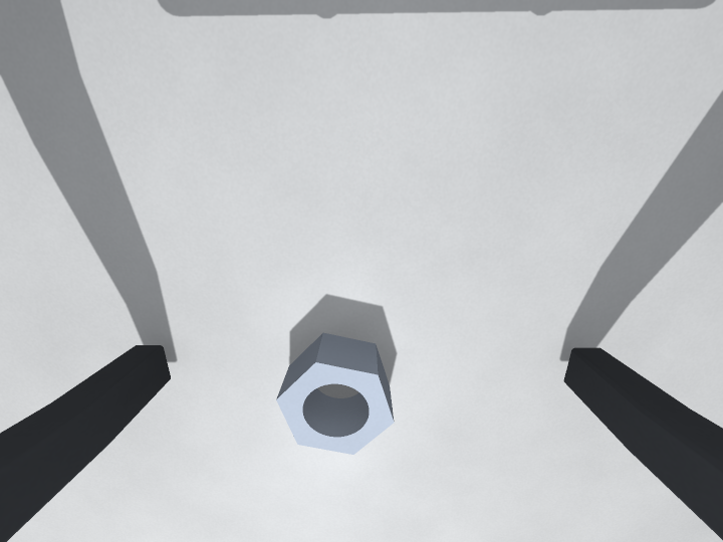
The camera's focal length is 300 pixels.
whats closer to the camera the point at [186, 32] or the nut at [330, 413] The point at [186, 32]
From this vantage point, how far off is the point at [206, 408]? ~9.1 cm
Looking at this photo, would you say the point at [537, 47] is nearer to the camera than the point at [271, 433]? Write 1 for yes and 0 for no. 1
